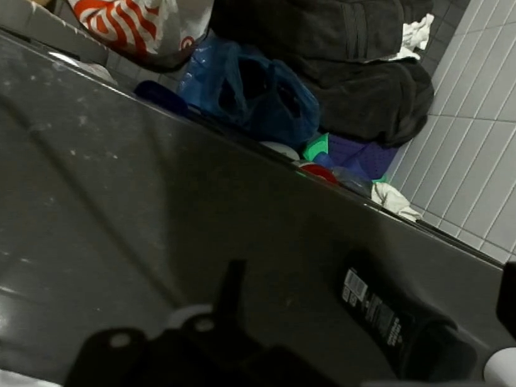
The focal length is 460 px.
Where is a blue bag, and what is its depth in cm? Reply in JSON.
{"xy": [240, 85], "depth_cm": 83.7}
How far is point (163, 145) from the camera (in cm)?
30.2
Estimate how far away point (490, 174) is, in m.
0.919
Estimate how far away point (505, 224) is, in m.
0.830
